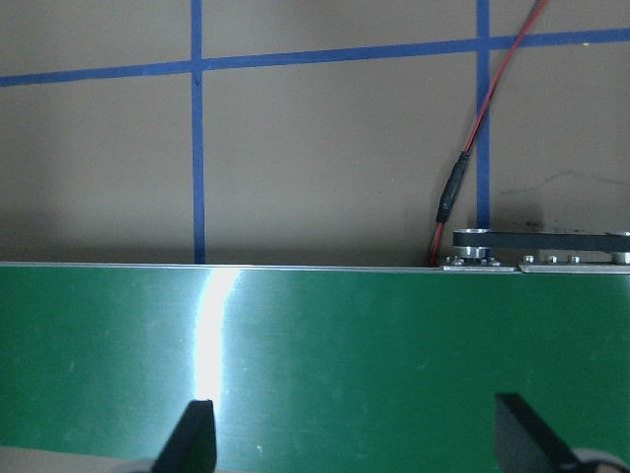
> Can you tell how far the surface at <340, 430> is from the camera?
32.7 cm
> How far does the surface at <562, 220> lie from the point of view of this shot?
35.5 cm
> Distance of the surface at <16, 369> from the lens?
36.7 cm
